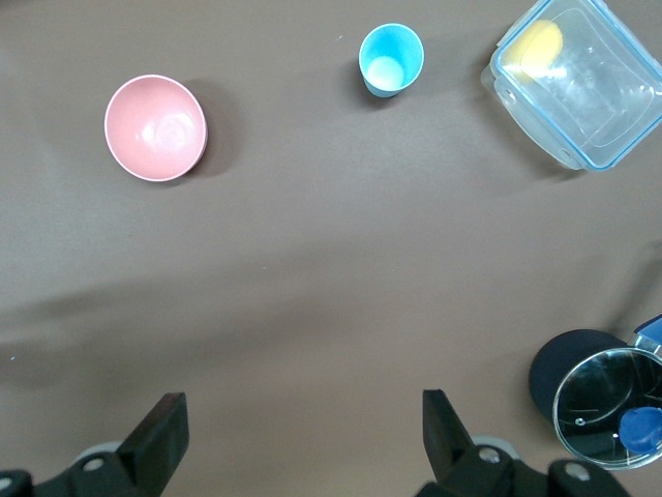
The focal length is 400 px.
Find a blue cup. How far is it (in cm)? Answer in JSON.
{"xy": [391, 56], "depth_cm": 53.7}
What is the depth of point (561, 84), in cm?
48.8
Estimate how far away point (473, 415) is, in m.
0.619
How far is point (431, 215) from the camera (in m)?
0.575
